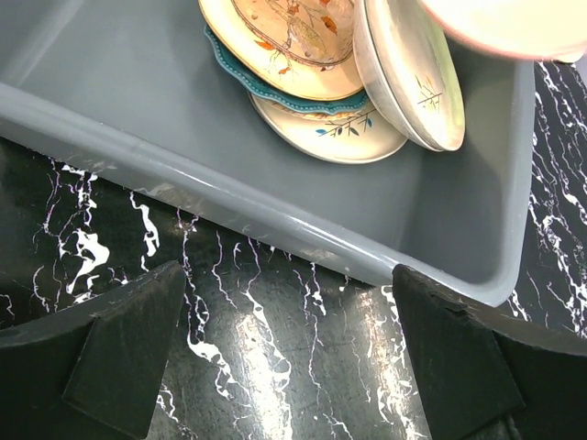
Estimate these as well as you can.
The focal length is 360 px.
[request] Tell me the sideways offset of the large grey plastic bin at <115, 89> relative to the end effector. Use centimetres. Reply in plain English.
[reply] From here, 19.1cm to the left.
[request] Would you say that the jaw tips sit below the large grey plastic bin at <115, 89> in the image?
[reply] Yes.
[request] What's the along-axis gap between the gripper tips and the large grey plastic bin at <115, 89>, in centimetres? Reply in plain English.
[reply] Approx. 27.0cm.
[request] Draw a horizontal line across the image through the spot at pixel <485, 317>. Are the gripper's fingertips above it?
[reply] Yes.
